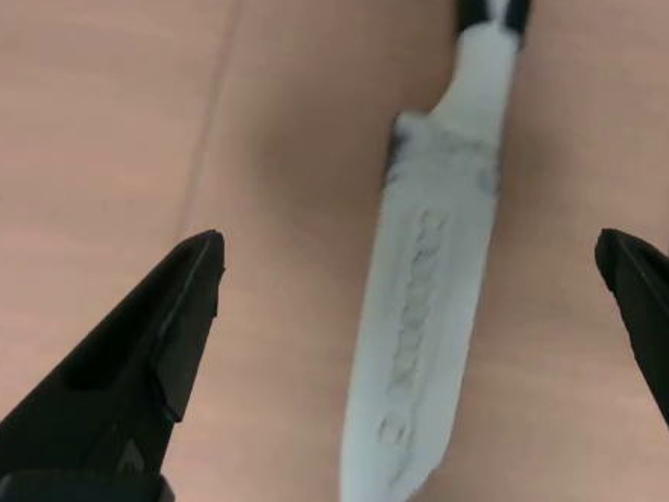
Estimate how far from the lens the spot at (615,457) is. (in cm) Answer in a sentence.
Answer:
From where the picture was taken, the spot at (615,457) is about 18.3 cm away.
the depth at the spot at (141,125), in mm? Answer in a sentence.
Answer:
The spot at (141,125) lies at roughly 220 mm from the camera.
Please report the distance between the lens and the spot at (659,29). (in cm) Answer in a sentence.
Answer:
The spot at (659,29) appears at a camera distance of 20.3 cm.
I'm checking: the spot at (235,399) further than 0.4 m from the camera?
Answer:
No.
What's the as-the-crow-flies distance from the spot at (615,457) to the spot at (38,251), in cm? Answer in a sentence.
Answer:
In the real scene, the spot at (615,457) and the spot at (38,251) are separated by 24.7 cm, point to point.
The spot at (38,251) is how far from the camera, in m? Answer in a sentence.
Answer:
The depth of the spot at (38,251) is 0.216 m.
